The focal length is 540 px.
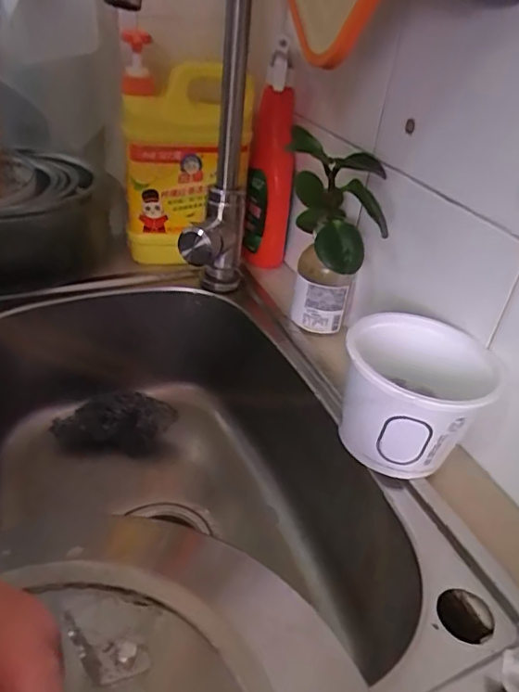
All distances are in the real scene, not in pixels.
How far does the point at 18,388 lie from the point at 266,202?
35.5 cm

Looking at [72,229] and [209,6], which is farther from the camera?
[72,229]

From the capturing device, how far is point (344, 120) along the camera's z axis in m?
0.509

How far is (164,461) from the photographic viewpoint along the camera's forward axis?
655 mm

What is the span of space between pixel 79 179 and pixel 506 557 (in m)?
0.584

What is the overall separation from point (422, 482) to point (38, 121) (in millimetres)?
700

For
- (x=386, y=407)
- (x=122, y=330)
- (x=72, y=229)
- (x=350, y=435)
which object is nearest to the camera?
(x=386, y=407)

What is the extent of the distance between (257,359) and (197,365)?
114 millimetres

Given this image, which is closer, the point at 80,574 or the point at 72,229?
the point at 80,574

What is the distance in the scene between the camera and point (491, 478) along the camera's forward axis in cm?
42.1

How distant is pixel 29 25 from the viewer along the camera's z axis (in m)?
0.565

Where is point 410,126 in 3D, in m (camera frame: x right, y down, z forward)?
(0.123, -0.178, 0.437)

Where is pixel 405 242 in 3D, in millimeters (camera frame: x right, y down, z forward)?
(131, -93, 483)

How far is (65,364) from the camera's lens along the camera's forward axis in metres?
0.650

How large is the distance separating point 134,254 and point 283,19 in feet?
0.978

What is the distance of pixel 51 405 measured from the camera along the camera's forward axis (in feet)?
2.003

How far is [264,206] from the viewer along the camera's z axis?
0.646 m

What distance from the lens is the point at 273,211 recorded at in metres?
0.661

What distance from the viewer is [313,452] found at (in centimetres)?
54.2

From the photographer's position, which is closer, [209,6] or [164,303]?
[209,6]

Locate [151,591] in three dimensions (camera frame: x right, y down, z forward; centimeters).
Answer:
(-4.4, 10.1, 22.0)

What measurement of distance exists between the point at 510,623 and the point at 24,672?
29.0 centimetres

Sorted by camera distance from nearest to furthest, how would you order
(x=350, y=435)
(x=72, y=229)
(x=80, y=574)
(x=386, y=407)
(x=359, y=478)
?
(x=80, y=574), (x=386, y=407), (x=350, y=435), (x=359, y=478), (x=72, y=229)
